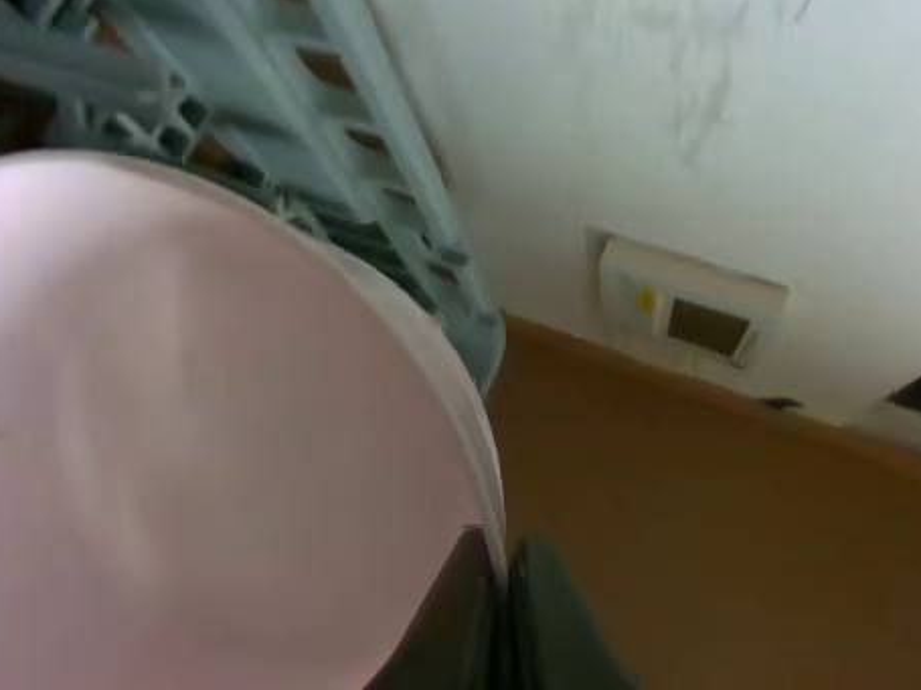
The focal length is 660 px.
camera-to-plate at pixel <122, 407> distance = 13.2 centimetres
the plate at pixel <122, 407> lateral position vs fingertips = left 7.6 centimetres
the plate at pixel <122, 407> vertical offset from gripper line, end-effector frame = up 0.1 centimetres
